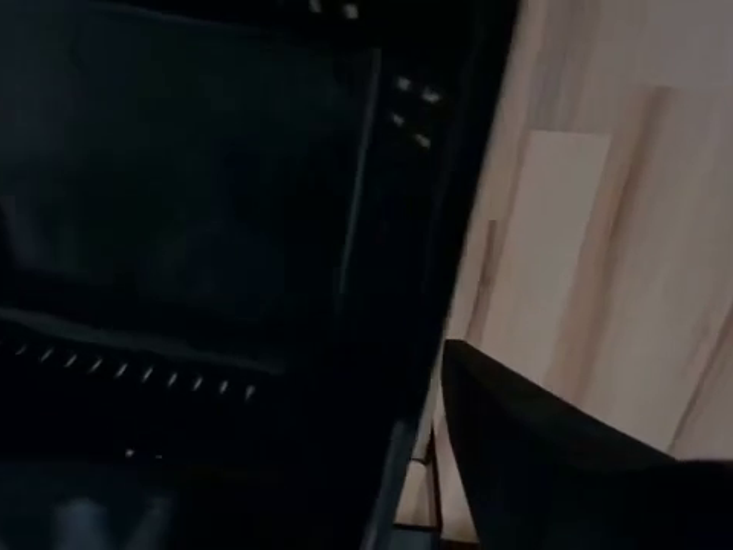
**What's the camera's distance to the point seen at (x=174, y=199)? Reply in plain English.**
The camera sees the point seen at (x=174, y=199) at a depth of 20.9 centimetres.

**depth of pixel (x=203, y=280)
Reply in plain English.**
The distance between the lens and pixel (x=203, y=280) is 22.0 centimetres.

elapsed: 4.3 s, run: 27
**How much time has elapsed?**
The elapsed time is 4.3 s.

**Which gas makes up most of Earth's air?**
Nitrogen

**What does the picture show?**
A dim close-up of a black, appliance-like object with a glossy panel and a row of small slots or marks, beside a pale wooden surface, with a dark gripper part at the lower right.

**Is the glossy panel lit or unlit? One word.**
Unlit

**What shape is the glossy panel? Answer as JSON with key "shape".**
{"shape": "rectangular"}

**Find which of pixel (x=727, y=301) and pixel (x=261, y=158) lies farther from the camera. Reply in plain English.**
As for pixel (x=727, y=301) and pixel (x=261, y=158), the farther away is pixel (x=727, y=301).

